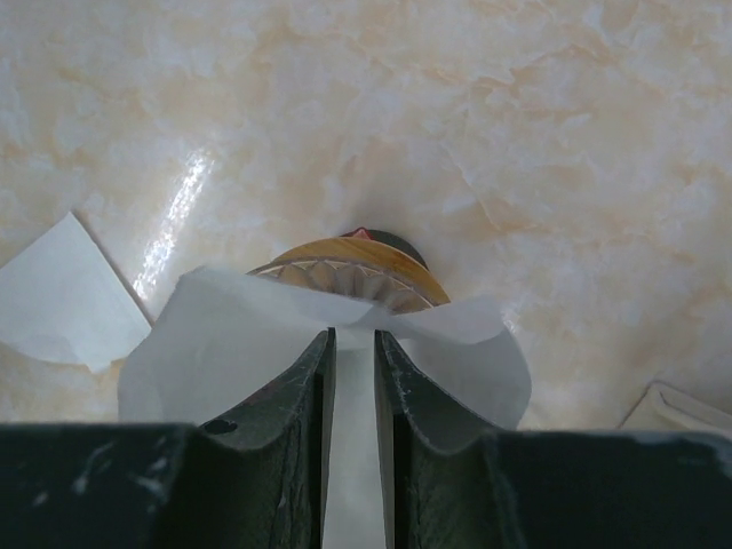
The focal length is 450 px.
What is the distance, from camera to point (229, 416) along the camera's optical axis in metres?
0.079

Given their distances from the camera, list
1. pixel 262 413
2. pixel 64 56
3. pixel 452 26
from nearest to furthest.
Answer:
pixel 262 413 < pixel 452 26 < pixel 64 56

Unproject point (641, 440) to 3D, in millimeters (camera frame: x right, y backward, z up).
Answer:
(21, -34, -12)

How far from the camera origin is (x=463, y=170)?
0.311 meters

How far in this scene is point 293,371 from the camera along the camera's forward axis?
104 millimetres

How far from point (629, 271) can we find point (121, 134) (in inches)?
14.85

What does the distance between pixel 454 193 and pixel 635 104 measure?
0.436 ft

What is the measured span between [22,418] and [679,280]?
1.690ft

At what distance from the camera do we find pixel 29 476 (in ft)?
0.102

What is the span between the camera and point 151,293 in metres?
0.338

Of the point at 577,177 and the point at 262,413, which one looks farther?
the point at 577,177

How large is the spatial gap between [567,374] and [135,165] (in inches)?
13.83

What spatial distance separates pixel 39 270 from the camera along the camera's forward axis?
340 mm

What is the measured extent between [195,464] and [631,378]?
1.181 ft

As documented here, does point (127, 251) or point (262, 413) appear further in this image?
point (127, 251)

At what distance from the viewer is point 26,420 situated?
36.1 cm

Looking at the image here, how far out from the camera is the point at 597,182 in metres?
0.306

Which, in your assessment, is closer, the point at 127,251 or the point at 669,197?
the point at 669,197

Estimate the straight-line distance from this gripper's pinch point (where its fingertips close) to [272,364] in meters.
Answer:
0.036

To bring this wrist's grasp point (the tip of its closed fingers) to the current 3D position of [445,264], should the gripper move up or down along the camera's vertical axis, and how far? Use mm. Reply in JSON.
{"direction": "up", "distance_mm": 30}

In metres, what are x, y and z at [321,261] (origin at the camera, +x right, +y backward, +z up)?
(-0.016, -0.165, 0.006)

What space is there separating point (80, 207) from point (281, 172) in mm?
157

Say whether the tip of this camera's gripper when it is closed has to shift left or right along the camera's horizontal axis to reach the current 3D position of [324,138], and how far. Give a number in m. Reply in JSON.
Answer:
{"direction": "left", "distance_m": 0.026}

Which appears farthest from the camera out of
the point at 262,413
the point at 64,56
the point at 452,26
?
the point at 64,56

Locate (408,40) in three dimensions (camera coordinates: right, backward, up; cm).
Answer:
(2.9, -30.2, 16.1)

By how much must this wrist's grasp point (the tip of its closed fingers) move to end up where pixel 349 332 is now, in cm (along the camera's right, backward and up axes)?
(-0.2, -0.8, 0.1)

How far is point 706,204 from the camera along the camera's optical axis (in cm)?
30.3
